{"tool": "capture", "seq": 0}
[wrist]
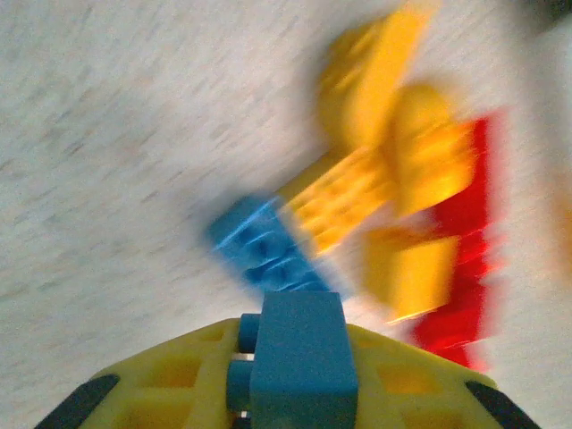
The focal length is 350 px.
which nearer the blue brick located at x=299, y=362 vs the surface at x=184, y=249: The blue brick located at x=299, y=362.
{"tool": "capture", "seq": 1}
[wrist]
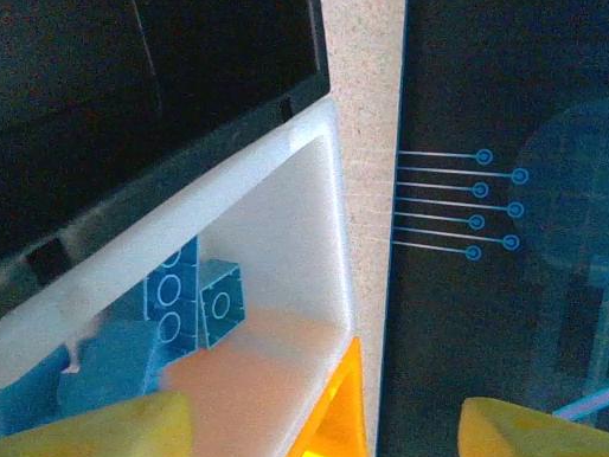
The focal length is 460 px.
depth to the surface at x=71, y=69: 160 millimeters.
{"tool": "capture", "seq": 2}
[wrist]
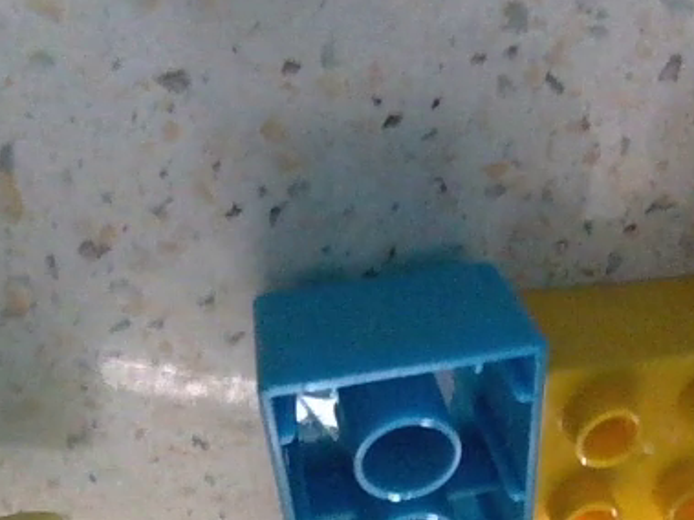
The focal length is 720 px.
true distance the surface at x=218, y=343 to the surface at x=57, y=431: 27 millimeters.
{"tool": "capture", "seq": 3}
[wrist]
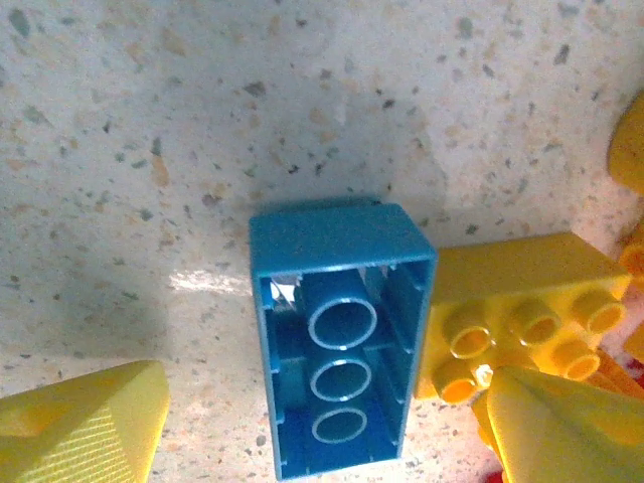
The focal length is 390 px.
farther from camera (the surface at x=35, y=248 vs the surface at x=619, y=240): The surface at x=619, y=240.
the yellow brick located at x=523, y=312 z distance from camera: 85 millimeters.
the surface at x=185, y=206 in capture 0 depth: 149 millimeters.
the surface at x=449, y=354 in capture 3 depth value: 91 millimeters.
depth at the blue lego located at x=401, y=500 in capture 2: 89 millimeters.
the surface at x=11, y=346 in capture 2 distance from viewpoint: 94 millimeters.
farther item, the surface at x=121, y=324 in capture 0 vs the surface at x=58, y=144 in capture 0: The surface at x=121, y=324 in capture 0.
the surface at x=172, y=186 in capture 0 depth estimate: 145 millimeters.
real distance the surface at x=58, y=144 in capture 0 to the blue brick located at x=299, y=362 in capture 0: 116 millimeters.
